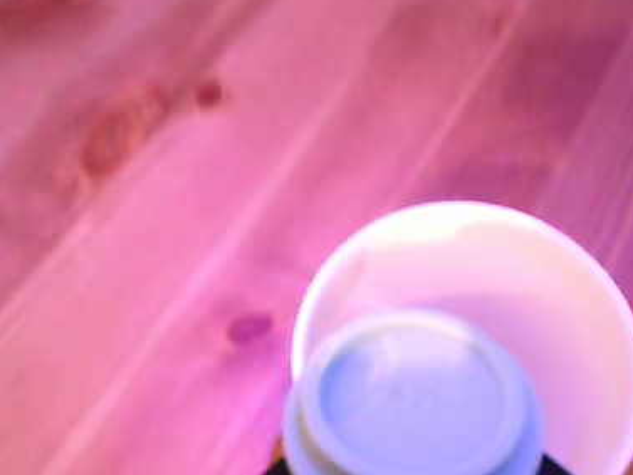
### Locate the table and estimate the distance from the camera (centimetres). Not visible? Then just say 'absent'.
[89, 289], 27 centimeters

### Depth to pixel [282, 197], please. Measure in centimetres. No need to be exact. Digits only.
28

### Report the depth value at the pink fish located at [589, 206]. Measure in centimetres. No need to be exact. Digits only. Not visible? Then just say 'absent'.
absent

